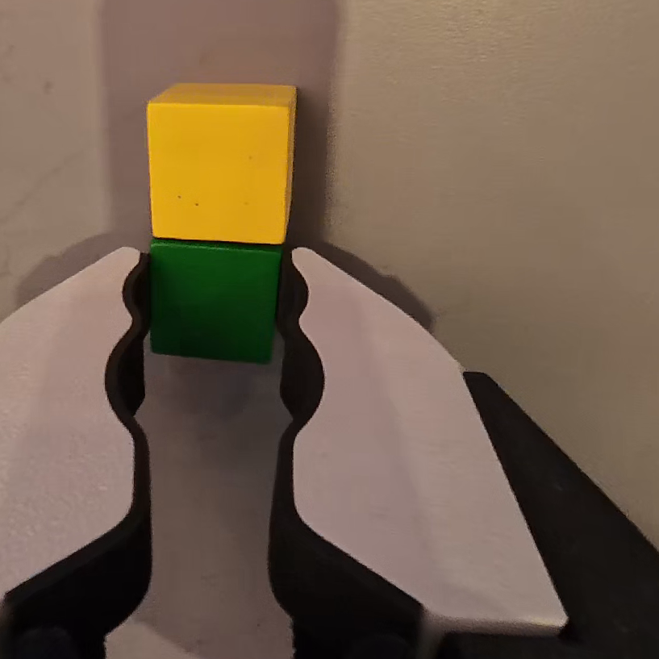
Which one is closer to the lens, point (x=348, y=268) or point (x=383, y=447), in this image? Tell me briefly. point (x=383, y=447)
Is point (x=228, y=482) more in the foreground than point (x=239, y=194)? No
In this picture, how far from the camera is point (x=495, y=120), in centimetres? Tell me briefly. Close to 13.5 cm.
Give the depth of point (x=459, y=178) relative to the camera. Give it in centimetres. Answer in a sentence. That's 14.0 cm.
